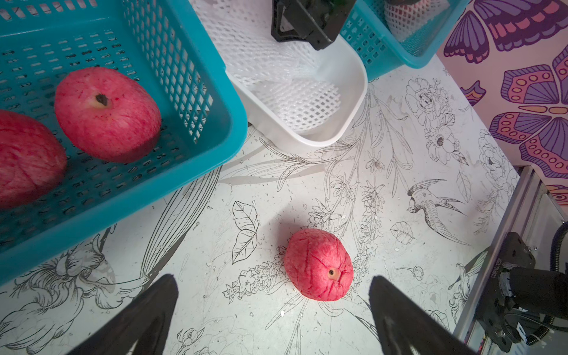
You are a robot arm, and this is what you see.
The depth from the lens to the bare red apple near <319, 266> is 19.2cm.
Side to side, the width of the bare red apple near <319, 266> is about 7.3cm.
